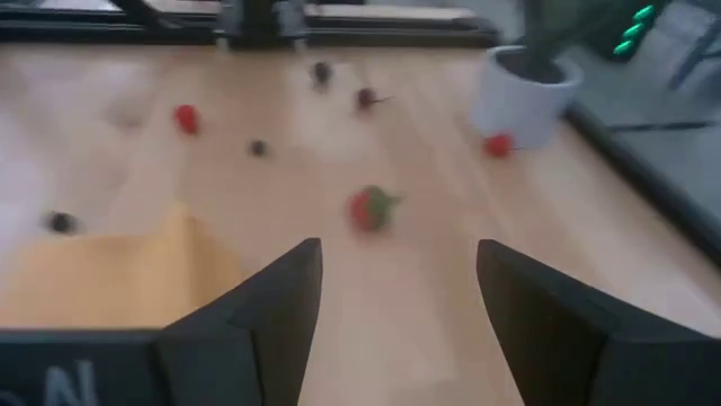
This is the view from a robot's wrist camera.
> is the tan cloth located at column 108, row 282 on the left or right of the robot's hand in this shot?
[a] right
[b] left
b
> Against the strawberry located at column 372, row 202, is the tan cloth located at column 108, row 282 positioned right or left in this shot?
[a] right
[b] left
b
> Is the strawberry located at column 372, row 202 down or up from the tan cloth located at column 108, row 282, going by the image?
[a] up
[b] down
a
